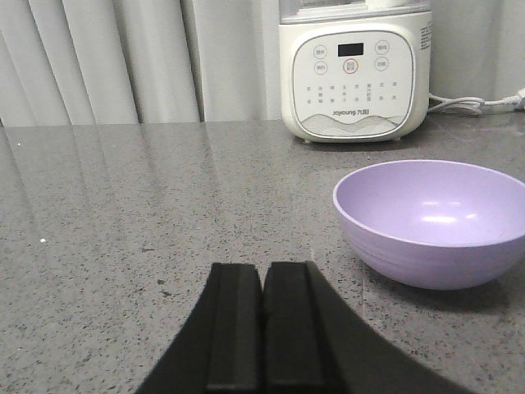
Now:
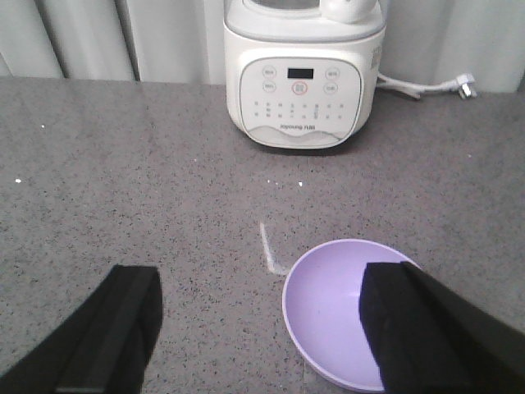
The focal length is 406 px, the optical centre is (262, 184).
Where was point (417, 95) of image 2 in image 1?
[478, 109]
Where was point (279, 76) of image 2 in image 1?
[330, 55]
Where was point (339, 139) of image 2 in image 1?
[395, 126]
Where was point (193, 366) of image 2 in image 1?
hidden
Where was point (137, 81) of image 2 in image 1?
[202, 122]
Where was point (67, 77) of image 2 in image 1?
[142, 122]
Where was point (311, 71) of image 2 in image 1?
[361, 45]
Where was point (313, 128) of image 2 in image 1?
[367, 112]
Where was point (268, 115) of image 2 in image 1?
[321, 101]
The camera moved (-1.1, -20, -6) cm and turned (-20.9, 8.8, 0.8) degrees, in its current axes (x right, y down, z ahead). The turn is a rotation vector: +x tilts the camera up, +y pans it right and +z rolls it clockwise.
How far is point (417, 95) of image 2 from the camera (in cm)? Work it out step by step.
Same point in image 1: (478, 109)
Lens distortion: small
Without the rotation = (478, 109) rotated by (20.9, -8.8, -0.8) degrees = (425, -54)
Disparity in y = -54 - 95 = -149 px
Pixels from centre = -54 - 184 = -238 px
Depth = (focal length * move down - pixels from centre * move ahead) / disparity = (406 * (-20) - (-238) * (-6)) / (-149) = (-8120 - 1428) / (-149) = -9548 / (-149) = 64.1 cm
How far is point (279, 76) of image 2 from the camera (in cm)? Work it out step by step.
Same point in image 1: (330, 55)
Lens distortion: small
Without the rotation = (330, 55) rotated by (20.9, -8.8, -0.8) degrees = (271, -136)
Disparity in y = -136 - 76 = -212 px
Pixels from centre = -136 - 184 = -320 px
Depth = (focal length * move down - pixels from centre * move ahead) / disparity = (406 * (-20) - (-320) * (-6)) / (-212) = (-8120 - 1920) / (-212) = -10040 / (-212) = 47.4 cm
